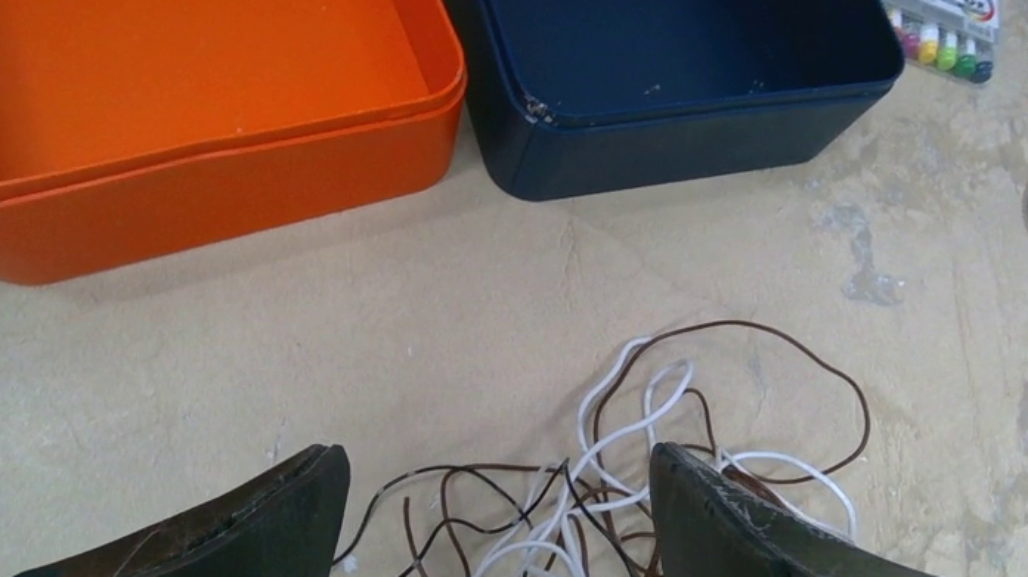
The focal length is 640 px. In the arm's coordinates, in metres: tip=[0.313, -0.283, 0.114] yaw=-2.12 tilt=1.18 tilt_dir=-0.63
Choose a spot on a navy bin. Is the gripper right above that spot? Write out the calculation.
Navy bin: pixel (643, 87)
Where the gripper would land: (452, 503)
Error right in the picture ≈ 0.082 m
Error up in the picture ≈ 0.201 m
Picture right, in the arm's axes = (cos(yaw), sin(yaw)) = (cos(-2.12), sin(-2.12)) = (-0.522, -0.853)
Picture up, in the arm's axes = (-sin(yaw), cos(yaw)) = (0.853, -0.522)
Move = error right × picture right + error up × picture up = 0.082 × (-0.522, -0.853) + 0.201 × (0.853, -0.522) = (0.129, -0.175) m
Goal = tip + move = (0.313, -0.283) + (0.129, -0.175) = (0.442, -0.458) m
Length of the move = √(0.129² + (-0.175)²) = 0.217 m
Lined up (within 0.02 m)? 0.217 ≥ 0.02, so no
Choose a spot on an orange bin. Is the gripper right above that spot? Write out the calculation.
Orange bin: pixel (135, 124)
Where the gripper would land: (452, 503)
Error right in the picture ≈ -0.135 m
Error up in the picture ≈ 0.142 m
Picture right, in the arm's axes = (cos(yaw), sin(yaw)) = (cos(-2.12), sin(-2.12)) = (-0.522, -0.853)
Picture up, in the arm's axes = (-sin(yaw), cos(yaw)) = (0.853, -0.522)
Move = error right × picture right + error up × picture up = -0.135 × (-0.522, -0.853) + 0.142 × (0.853, -0.522) = (0.192, 0.041) m
Goal = tip + move = (0.313, -0.283) + (0.192, 0.041) = (0.505, -0.242) m
Length of the move = √(0.192² + 0.041²) = 0.196 m
Lined up (within 0.02 m)? 0.196 ≥ 0.02, so no
